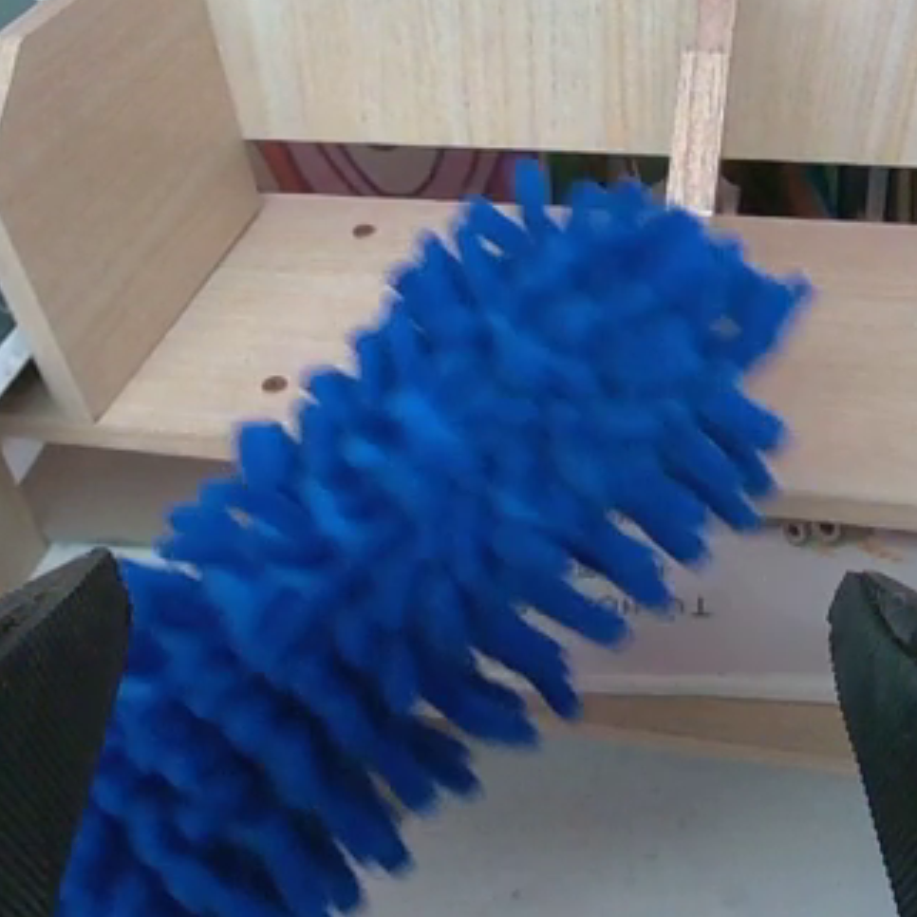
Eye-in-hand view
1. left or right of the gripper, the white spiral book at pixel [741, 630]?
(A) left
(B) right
(B)
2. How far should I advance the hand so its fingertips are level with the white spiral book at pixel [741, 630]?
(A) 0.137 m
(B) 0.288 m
(A)
